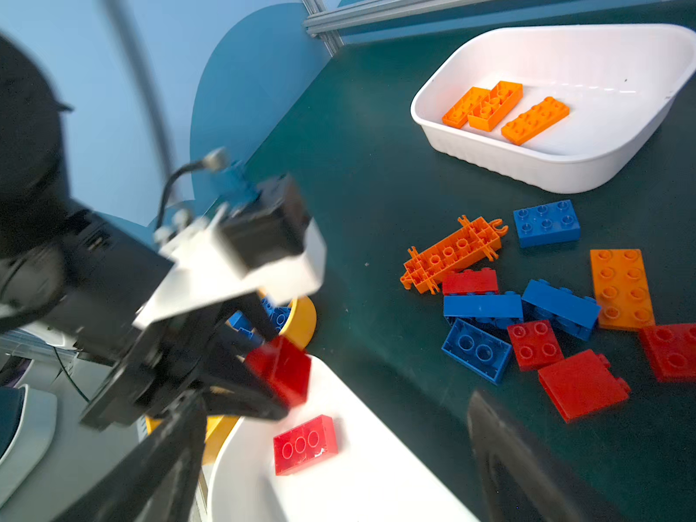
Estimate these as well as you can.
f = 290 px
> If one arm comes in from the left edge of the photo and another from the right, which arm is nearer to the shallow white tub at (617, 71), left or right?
Right
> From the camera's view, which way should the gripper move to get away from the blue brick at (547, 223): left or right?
Left
